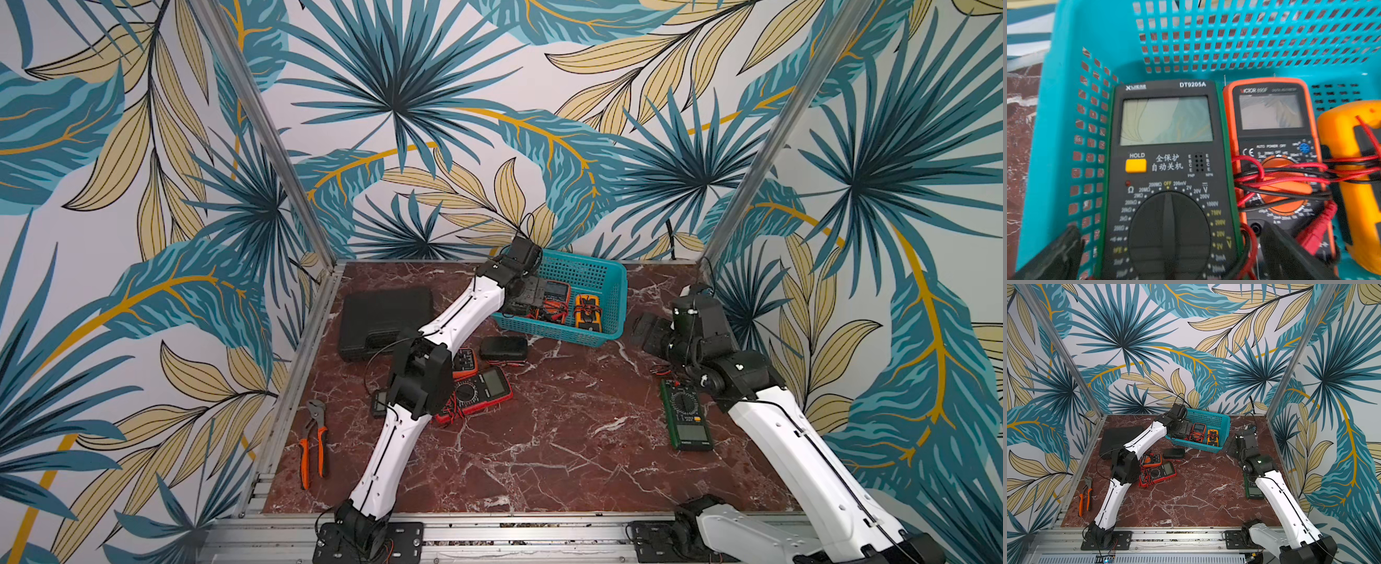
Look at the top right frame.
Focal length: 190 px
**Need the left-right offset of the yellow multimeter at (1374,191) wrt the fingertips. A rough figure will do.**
Right: 0.18 m.

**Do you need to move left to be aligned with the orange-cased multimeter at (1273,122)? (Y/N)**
N.

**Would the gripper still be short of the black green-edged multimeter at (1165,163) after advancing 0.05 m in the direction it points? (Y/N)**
N.

